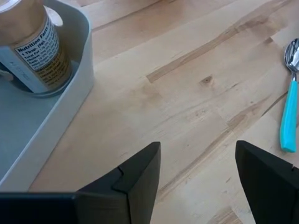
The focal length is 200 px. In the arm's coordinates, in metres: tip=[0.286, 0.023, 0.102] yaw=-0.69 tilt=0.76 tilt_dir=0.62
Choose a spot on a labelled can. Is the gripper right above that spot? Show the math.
Labelled can: at (27, 53)
Where the gripper would land: (163, 171)
Error right in the picture ≈ -0.118 m
Error up in the picture ≈ 0.074 m
Picture right, in the arm's axes = (cos(yaw), sin(yaw)) = (cos(-0.69), sin(-0.69)) = (0.771, -0.637)
Picture up, in the arm's axes = (-sin(yaw), cos(yaw)) = (0.637, 0.771)
Move = error right × picture right + error up × picture up = -0.118 × (0.771, -0.637) + 0.074 × (0.637, 0.771) = (-0.044, 0.132) m
Goal = tip + move = (0.286, 0.023) + (-0.044, 0.132) = (0.242, 0.155) m
Length of the move = √((-0.044)² + 0.132²) = 0.139 m
Lined up (within 0.02 m)? 0.139 ≥ 0.02, so no
